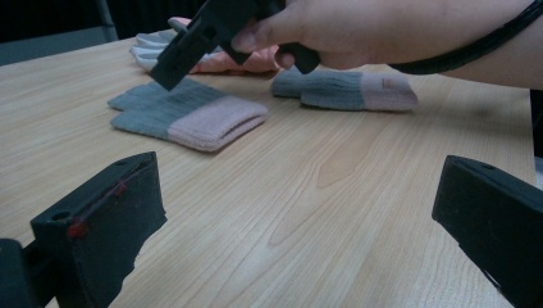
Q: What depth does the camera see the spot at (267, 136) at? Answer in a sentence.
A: That's 25.0 cm.
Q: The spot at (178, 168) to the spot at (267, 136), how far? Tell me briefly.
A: Just about 8.2 cm.
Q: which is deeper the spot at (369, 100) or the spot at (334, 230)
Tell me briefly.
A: The spot at (369, 100), I'd say.
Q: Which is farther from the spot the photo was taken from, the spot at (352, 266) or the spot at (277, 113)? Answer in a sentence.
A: The spot at (277, 113) is more distant.
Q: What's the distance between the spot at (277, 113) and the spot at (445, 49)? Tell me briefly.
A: roughly 15.6 cm
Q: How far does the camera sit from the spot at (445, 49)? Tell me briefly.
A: 22.8 cm.
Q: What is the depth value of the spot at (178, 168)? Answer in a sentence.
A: The depth is 21.2 cm.
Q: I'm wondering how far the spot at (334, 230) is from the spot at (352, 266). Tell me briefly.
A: About 2.5 cm apart.
